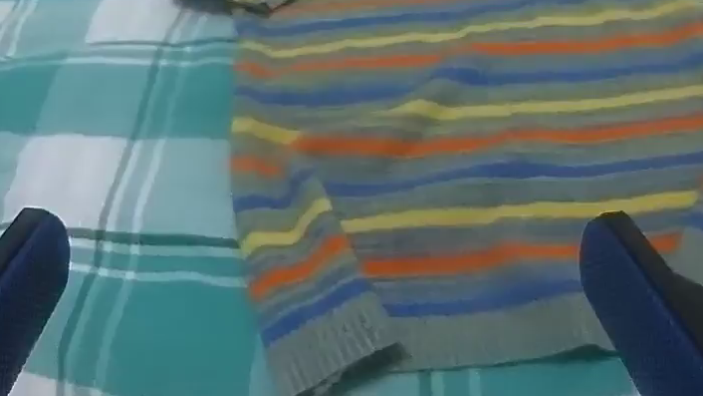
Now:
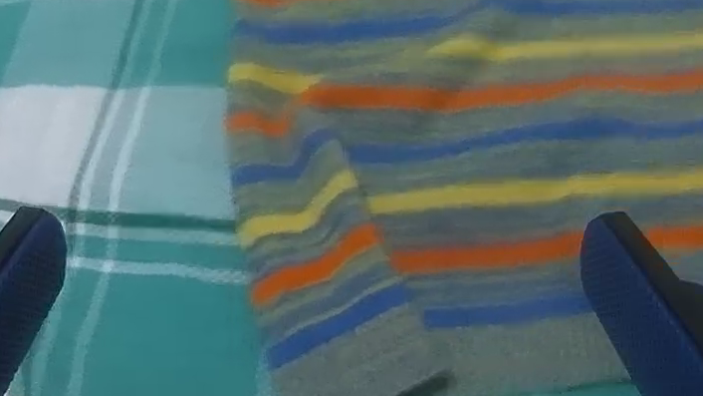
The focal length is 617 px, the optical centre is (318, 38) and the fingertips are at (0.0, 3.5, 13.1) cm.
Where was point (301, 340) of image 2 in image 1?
[289, 321]
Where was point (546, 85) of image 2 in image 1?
[484, 137]
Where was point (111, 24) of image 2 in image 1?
[130, 87]
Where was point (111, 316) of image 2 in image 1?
[133, 312]
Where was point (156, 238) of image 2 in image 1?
[172, 253]
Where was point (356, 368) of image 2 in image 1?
[332, 339]
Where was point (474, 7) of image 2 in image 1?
[428, 78]
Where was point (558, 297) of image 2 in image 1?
[494, 296]
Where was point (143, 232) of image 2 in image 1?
[161, 249]
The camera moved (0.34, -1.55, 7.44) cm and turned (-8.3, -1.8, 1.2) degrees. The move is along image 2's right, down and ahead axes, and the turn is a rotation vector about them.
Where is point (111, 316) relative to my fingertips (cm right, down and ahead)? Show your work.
Match in image 1: (133, 312)
Lens distortion: noticeable, but triangulation still works here
Corrected for the turn = (133, 312) rotated by (8.3, 1.8, -1.2) degrees = (167, 212)
Shift in y = 212 - 316 = -104 px
Pixels from centre = 212 - 38 = 174 px
Depth = (focal length · move down - pixels from centre · move ahead) / shift = (617 · (-1.55) - 174 · 7.44) / (-104) = (-956.35 - 1294.56) / (-104) = -2250.91 / (-104) = 21.6 cm
Right of the camera ≈ -8.2 cm
Down from the camera ≈ 11.0 cm
From the fingertips = (right, down, depth) - fingertips = (-8.2, 11.0, 21.6) - (0.0, 3.5, 13.1) = (-8.2, 7.5, 8.5) cm
Would closing now pinch that exact spot? no
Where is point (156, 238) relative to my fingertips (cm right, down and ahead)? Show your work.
Match in image 1: (172, 253)
Lens distortion: noticeable, but triangulation still works here
Corrected for the turn = (172, 253) rotated by (8.3, 1.8, -1.2) degrees = (201, 159)
Shift in y = 159 - 238 = -79 px
Pixels from centre = 159 - 38 = 121 px
Depth = (focal length · move down - pixels from centre · move ahead) / shift = (617 · (-1.55) - 121 · 7.44) / (-79) = (-956.35 - 900.24) / (-79) = -1856.59 / (-79) = 23.5 cm
Right of the camera ≈ -6.6 cm
Down from the camera ≈ 8.1 cm
From the fingertips = (right, down, depth) - fingertips = (-6.6, 8.1, 23.5) - (0.0, 3.5, 13.1) = (-6.6, 4.6, 10.4) cm
Would closing now pinch that exact spot? no
